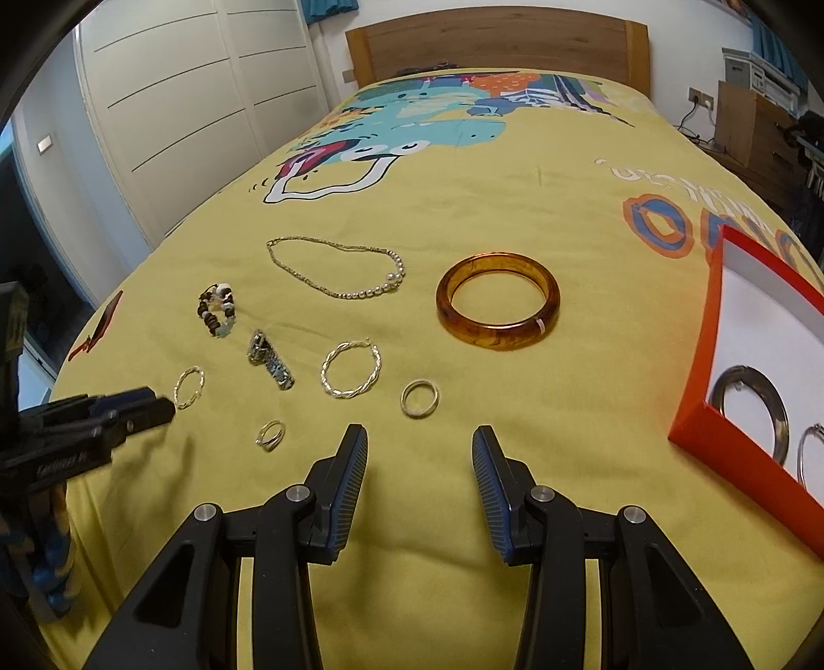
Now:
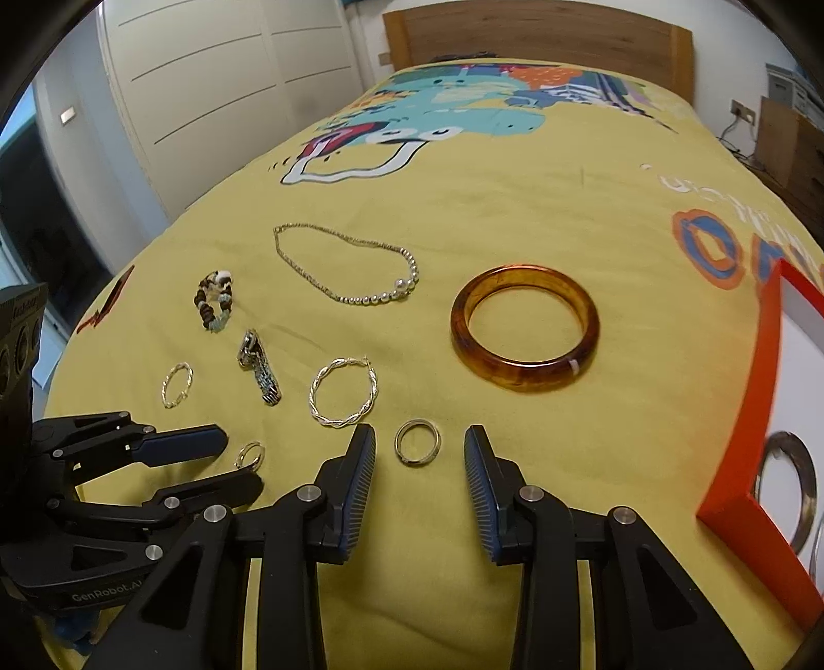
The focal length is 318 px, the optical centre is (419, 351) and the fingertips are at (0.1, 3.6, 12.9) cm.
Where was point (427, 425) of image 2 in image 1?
[426, 384]
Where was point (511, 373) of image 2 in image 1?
[491, 336]
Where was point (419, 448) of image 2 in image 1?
[422, 403]
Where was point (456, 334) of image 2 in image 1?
[441, 311]
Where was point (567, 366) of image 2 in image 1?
[535, 325]
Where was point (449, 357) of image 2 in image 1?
[439, 330]
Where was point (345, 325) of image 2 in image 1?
[345, 316]
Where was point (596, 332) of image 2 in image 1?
[557, 298]
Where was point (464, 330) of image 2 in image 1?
[448, 307]
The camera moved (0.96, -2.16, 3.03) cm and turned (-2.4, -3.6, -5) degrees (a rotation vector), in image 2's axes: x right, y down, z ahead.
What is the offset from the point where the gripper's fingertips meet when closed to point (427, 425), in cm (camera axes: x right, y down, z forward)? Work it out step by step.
In image 1: (426, 384)
Lens distortion: small
Corrected for the turn = (426, 384) rotated by (2.4, 3.6, 5) degrees = (444, 372)
Parallax in y = 372 - 425 = -53 px
Pixels from centre = 372 - 351 = 21 px
Depth = (focal length * move down - pixels from centre * move ahead) / parallax = (318 * (-2.16) - 21 * 3.03) / (-53) = (-686.88 - 63.63) / (-53) = -750.51 / (-53) = 14.2 cm
Right of the camera = (x - centre x) * depth / focal length = (427 - 419) * 14.2 / 318 = 0.4 cm
Down from the camera = (y - centre y) * depth / focal length = (425 - 351) * 14.2 / 318 = 3.3 cm
From the fingertips = (right, down, depth) - fingertips = (0.4, 3.3, 14.2) - (0.1, 3.6, 12.9) = (0.3, -0.3, 1.3) cm
Between the fingers? maybe
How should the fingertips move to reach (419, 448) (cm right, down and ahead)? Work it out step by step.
In image 1: (422, 403)
Lens distortion: small
Corrected for the turn = (422, 403) rotated by (2.4, 3.6, 5) degrees = (438, 390)
Parallax in y = 390 - 448 = -58 px
Pixels from centre = 390 - 351 = 39 px
Depth = (focal length * move down - pixels from centre * move ahead) / parallax = (318 * (-2.16) - 39 * 3.03) / (-58) = (-686.88 - 118.17) / (-58) = -805.05 / (-58) = 13.9 cm
Right of the camera = (x - centre x) * depth / focal length = (419 - 419) * 13.9 / 318 = 0.0 cm
Down from the camera = (y - centre y) * depth / focal length = (448 - 351) * 13.9 / 318 = 4.2 cm
From the fingertips = (right, down, depth) - fingertips = (0.0, 4.2, 13.9) - (0.1, 3.6, 12.9) = (-0.1, 0.6, 1.0) cm
Between the fingers? maybe
